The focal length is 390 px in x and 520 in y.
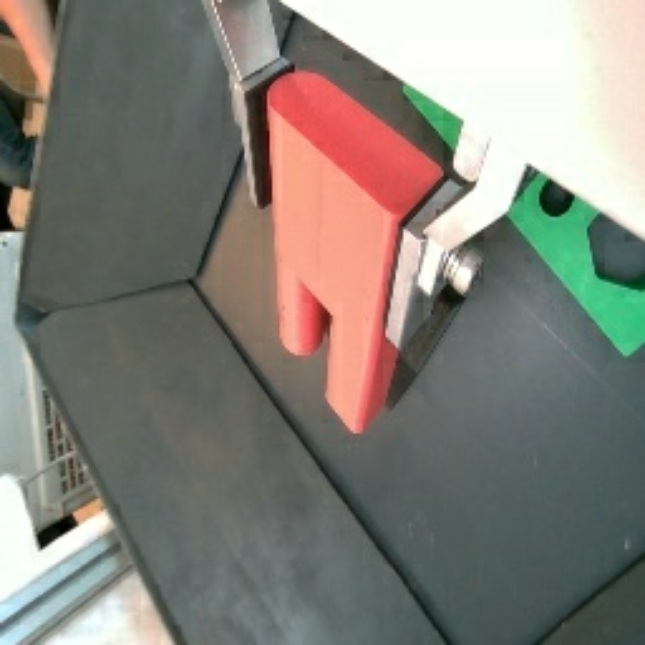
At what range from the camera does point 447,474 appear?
0.398 m

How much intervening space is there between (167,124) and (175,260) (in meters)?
0.135

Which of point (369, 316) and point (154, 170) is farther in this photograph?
point (154, 170)

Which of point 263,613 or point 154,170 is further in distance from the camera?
point 154,170

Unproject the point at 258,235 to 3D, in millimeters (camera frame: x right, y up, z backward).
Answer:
(-71, 81, -489)

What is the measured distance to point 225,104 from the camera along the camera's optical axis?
45.5 cm

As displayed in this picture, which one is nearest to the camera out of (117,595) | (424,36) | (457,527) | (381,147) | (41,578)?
(424,36)

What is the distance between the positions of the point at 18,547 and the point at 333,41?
54.5cm

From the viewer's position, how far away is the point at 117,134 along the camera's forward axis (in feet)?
1.507

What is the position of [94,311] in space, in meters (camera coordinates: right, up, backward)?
(-0.308, 0.012, -0.546)

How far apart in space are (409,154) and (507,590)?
383mm

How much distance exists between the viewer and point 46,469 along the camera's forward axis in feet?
2.614

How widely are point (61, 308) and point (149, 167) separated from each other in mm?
212

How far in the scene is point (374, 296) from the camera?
0.128 m

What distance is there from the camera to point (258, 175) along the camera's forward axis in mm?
156

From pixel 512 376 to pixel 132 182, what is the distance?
1.504ft

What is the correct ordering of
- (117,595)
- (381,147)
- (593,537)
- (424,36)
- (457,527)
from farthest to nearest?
(117,595), (457,527), (593,537), (381,147), (424,36)

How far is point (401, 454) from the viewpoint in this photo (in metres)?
0.421

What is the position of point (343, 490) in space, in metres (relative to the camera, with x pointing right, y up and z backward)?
(0.034, -0.149, -0.465)

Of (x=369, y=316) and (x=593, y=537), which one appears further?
(x=593, y=537)

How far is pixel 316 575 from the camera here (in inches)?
16.89

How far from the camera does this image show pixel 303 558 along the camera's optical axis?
43.5 cm

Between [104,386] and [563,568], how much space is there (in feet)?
1.738
